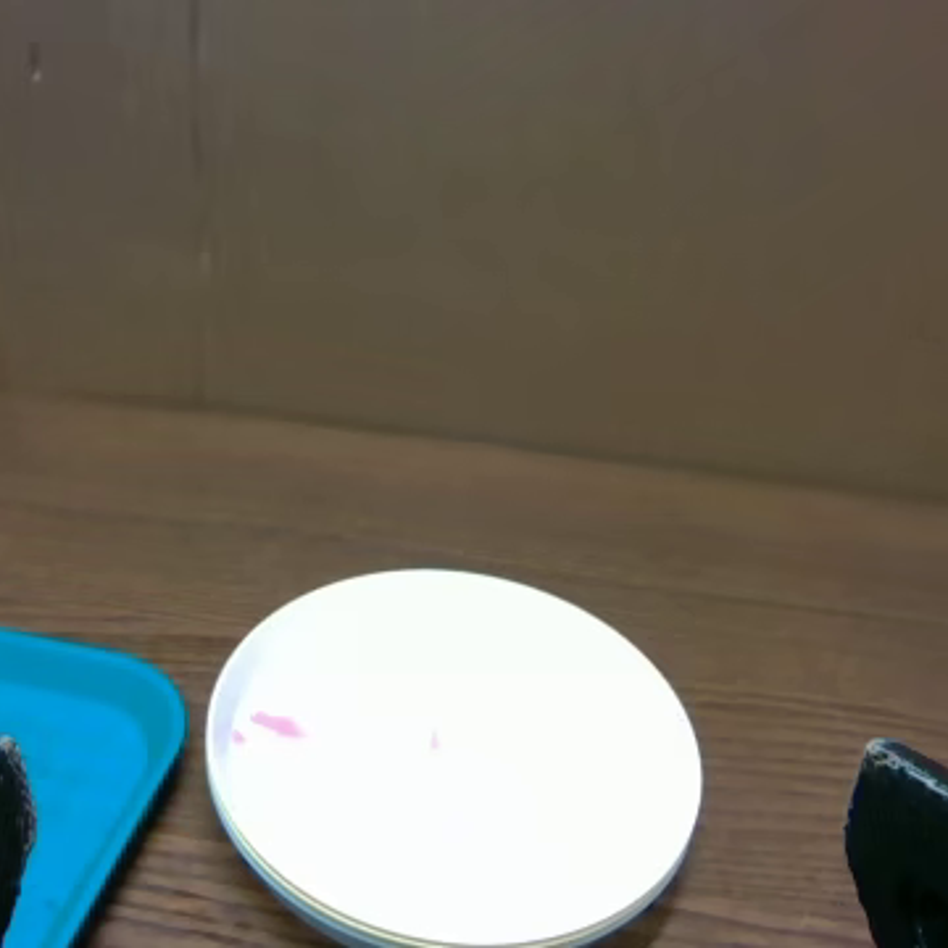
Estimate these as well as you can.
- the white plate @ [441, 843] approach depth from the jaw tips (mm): 142
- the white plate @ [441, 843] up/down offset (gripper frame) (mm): down 167
